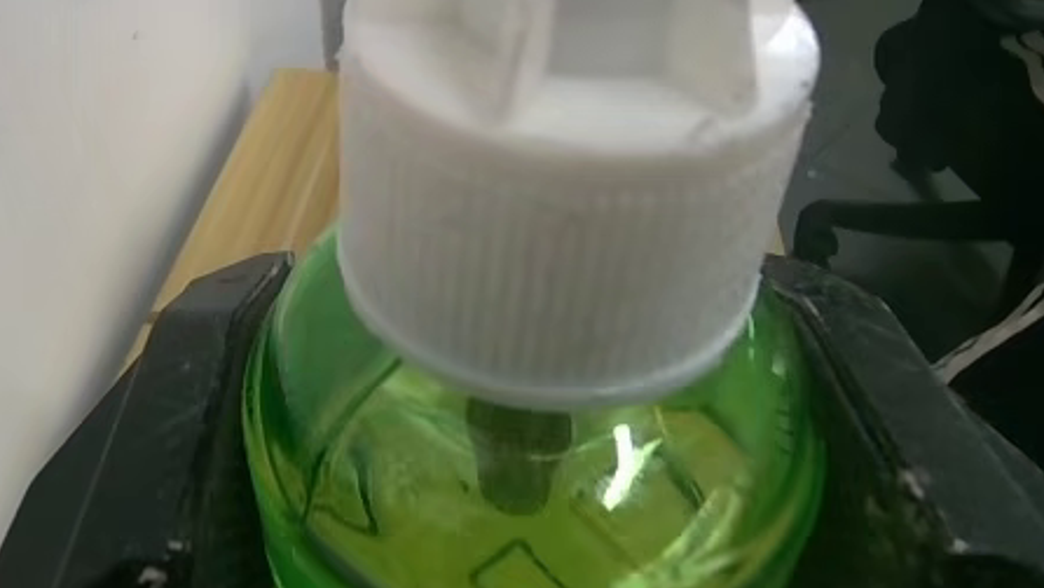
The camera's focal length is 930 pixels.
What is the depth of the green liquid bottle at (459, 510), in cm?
6.5
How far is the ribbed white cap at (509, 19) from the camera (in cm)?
5.9
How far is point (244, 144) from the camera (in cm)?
53.5
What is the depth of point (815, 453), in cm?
6.6
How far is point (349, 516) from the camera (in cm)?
6.4
